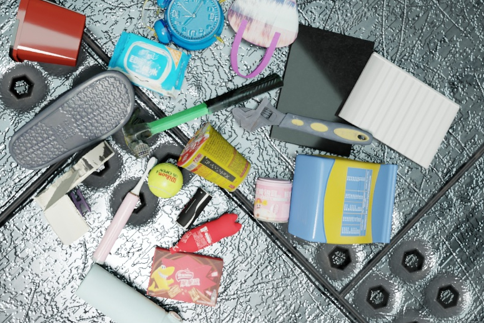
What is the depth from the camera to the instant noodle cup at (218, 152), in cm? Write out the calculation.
Edges: (189, 140), (242, 180)
True size across the line of sight: about 12.5 cm
Apparent size = sqrt((242 - 189)^2 + (180 - 140)^2) = 66 px
Focal length: about 570 px
Depth = focal length * true size / apparent size = 570 * 12.5 / 66 = 108.0 cm
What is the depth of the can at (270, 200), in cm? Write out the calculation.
Edges: (272, 178), (272, 222)
True size across the line of sight: about 8.4 cm
Apparent size = 222 - 178 = 44 px
Depth = focal length * true size / apparent size = 570 * 8.4 / 44 = 108.8 cm
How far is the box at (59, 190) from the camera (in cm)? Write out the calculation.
Edges: (44, 215), (114, 153)
True size across the line of sight: about 16.2 cm
Apparent size = sqrt((114 - 44)^2 + (215 - 153)^2) = 94 px
Depth = focal length * true size / apparent size = 570 * 16.2 / 94 = 98.2 cm
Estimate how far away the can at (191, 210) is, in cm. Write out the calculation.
Edges: (206, 191), (180, 226)
True size across the line of sight: about 8.1 cm
Apparent size = sqrt((206 - 180)^2 + (226 - 191)^2) = 44 px
Depth = focal length * true size / apparent size = 570 * 8.1 / 44 = 104.9 cm
